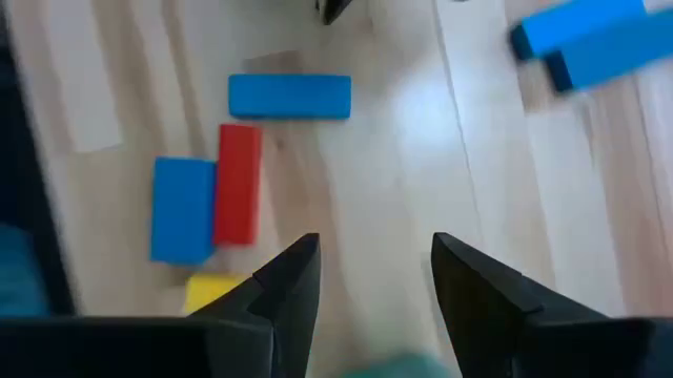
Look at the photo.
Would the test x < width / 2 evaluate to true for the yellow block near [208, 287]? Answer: yes
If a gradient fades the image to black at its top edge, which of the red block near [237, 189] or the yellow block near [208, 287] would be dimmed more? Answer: the red block
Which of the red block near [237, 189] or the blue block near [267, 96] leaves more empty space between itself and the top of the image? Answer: the red block
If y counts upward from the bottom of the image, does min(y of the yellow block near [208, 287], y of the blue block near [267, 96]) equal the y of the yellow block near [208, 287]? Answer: yes
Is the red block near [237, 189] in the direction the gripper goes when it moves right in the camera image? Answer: no
